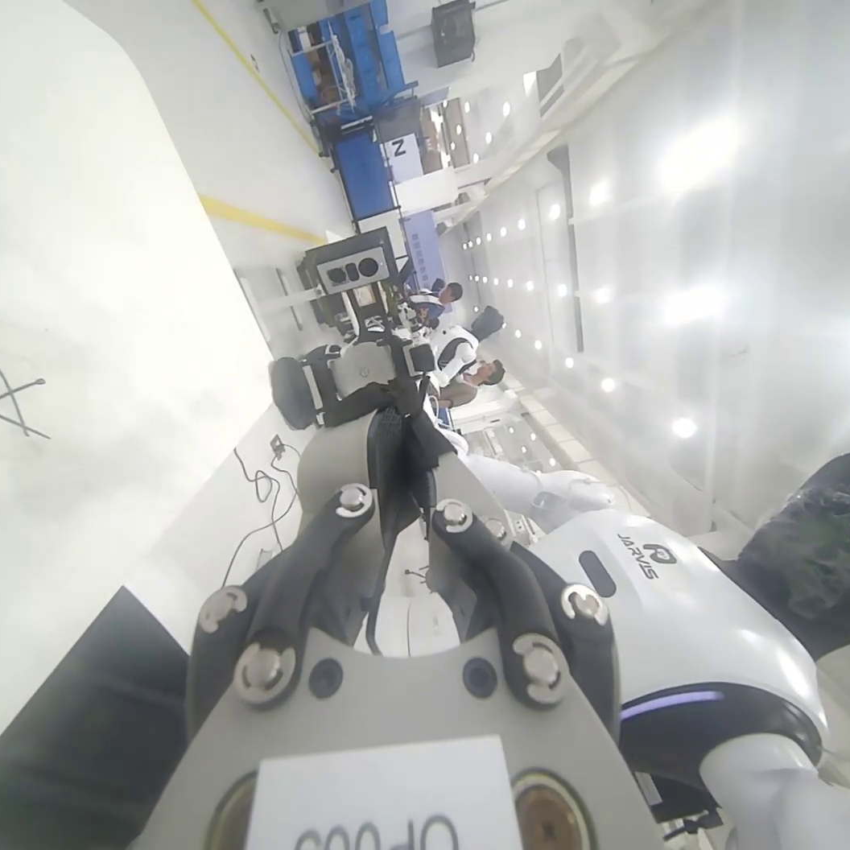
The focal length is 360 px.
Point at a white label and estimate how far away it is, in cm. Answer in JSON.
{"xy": [385, 804], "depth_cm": 4.7}
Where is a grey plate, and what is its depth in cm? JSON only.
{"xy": [402, 683], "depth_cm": 5.8}
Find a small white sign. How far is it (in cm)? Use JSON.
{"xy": [398, 149], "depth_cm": 549.3}
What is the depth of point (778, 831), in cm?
29.0
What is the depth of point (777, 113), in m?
2.74
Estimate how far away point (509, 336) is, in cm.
693.8
